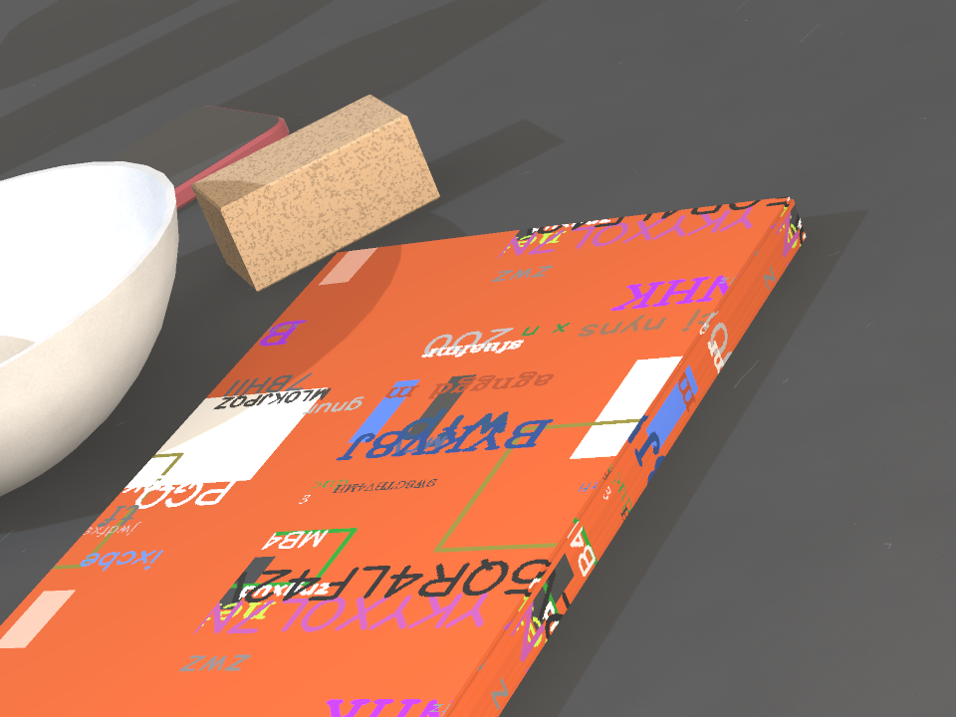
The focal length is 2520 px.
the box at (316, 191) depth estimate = 889 millimetres
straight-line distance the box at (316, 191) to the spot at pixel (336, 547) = 239 millimetres
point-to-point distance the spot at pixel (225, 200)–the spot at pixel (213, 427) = 135 millimetres
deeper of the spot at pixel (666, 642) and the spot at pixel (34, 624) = the spot at pixel (34, 624)
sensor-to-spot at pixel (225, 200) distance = 883 millimetres
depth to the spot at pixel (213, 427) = 772 millimetres
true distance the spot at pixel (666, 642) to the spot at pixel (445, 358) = 172 millimetres
